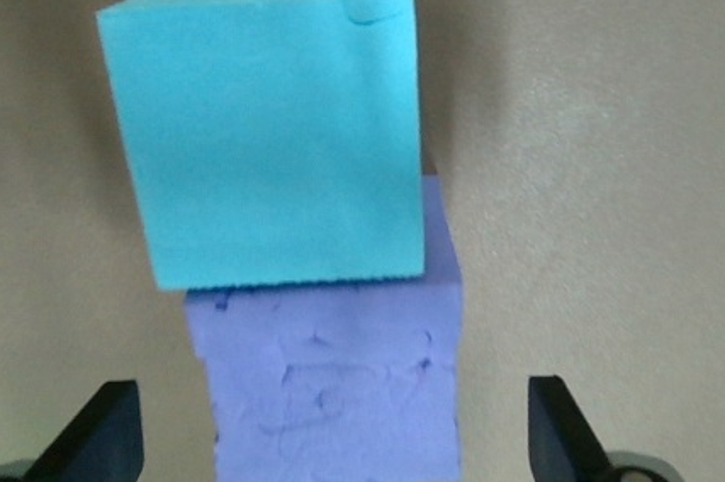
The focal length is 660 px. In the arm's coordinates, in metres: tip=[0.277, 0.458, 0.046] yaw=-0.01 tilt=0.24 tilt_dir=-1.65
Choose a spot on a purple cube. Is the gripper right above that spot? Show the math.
Purple cube: at (330, 381)
Where the gripper would land: (336, 386)
Gap right in the picture ≈ 0.000 m
Gap up in the picture ≈ 0.010 m
Picture right, in the arm's axes = (cos(yaw), sin(yaw)) = (cos(-0.01), sin(-0.01)) = (1.000, -0.010)
Picture up, in the arm's axes = (-sin(yaw), cos(yaw)) = (0.010, 1.000)
Move = gap right * picture right + gap up * picture up = 0.000 * (1.000, -0.010) + 0.010 * (0.010, 1.000) = (0.000, 0.010) m
New position = tip + move = (0.277, 0.458) + (0.000, 0.010) = (0.277, 0.468) m
Length of the move = sqrt(0.000^2 + 0.010^2) = 0.010 m
Lined up (within 0.02 m)? 0.010 < 0.02, so yes
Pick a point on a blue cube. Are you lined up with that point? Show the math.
Blue cube: at (265, 128)
Where the gripper would land: (336, 386)
Gap right in the picture ≈ -0.011 m
Gap up in the picture ≈ 0.071 m
Picture right, in the arm's axes = (cos(yaw), sin(yaw)) = (cos(-0.01), sin(-0.01)) = (1.000, -0.010)
Picture up, in the arm's axes = (-sin(yaw), cos(yaw)) = (0.010, 1.000)
Move = gap right * picture right + gap up * picture up = -0.011 * (1.000, -0.010) + 0.071 * (0.010, 1.000) = (-0.010, 0.071) m
New position = tip + move = (0.277, 0.458) + (-0.010, 0.071) = (0.267, 0.529) m
Length of the move = sqrt((-0.010)^2 + 0.071^2) = 0.072 m
Lined up (within 0.02 m)? 0.072 >= 0.02, so no
